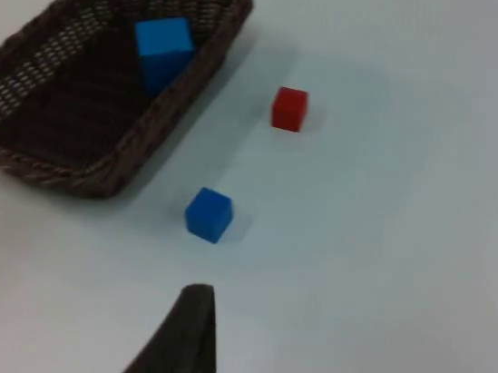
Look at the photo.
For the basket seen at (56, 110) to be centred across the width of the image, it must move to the right.
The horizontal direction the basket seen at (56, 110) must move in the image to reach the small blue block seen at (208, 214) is right.
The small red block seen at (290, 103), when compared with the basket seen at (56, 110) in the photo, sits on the right.
